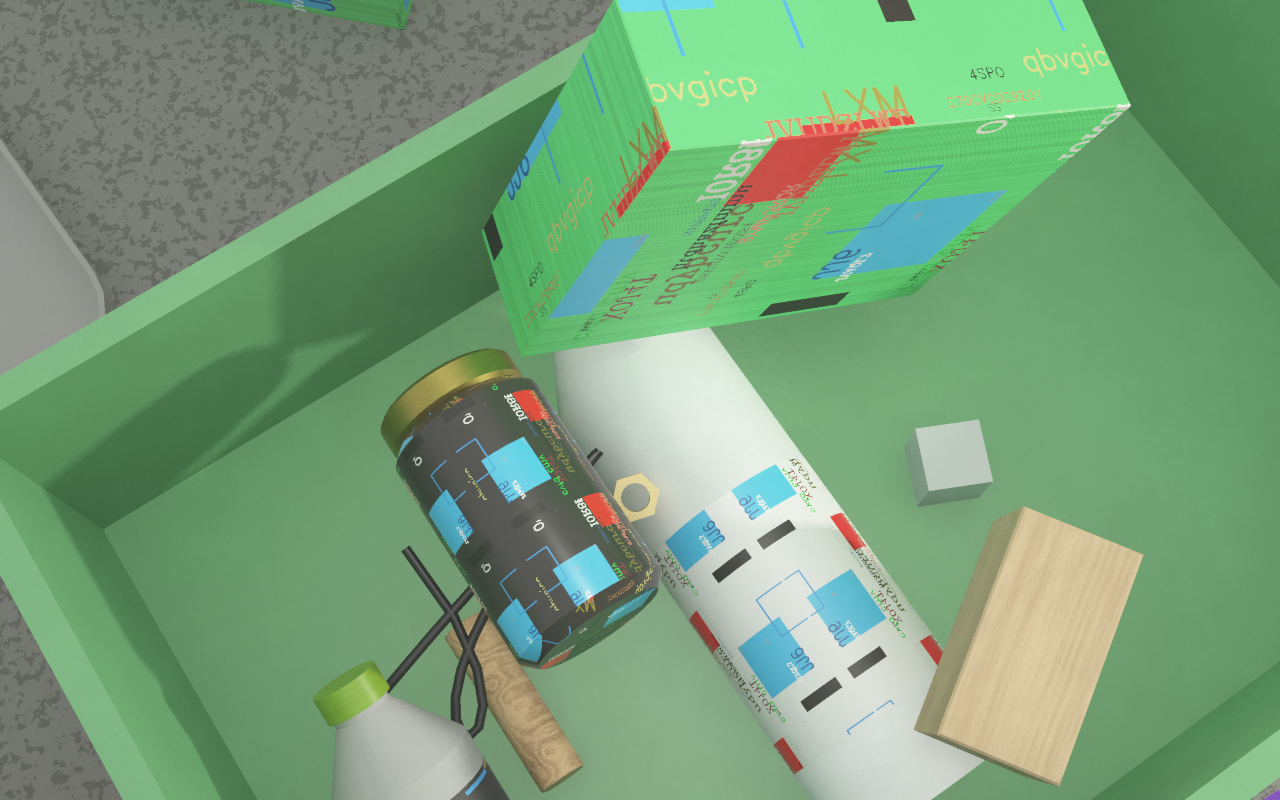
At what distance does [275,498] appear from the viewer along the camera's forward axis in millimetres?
762

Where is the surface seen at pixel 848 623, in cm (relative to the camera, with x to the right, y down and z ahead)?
(9.0, 9.6, 65.6)

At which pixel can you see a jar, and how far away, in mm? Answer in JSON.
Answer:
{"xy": [519, 508], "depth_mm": 618}

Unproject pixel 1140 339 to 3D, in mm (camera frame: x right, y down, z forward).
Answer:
(260, -31, 791)

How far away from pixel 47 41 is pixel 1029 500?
23.04 inches

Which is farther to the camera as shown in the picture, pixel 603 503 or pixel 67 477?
pixel 67 477

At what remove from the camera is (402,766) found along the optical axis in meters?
0.626

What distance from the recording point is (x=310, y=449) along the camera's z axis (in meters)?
0.770

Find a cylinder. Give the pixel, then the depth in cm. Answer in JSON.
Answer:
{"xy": [520, 709], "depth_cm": 70.7}

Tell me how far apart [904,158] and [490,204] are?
0.674 ft

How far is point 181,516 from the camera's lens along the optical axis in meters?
0.759

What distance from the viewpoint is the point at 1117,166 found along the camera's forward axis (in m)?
0.821

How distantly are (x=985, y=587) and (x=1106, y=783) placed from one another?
17.7cm

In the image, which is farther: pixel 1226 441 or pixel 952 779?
pixel 1226 441

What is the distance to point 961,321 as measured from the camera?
793 millimetres

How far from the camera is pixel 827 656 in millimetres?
652

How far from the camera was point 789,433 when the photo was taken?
77.4 centimetres

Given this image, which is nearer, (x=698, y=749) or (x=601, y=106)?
(x=601, y=106)

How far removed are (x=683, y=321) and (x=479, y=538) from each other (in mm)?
143
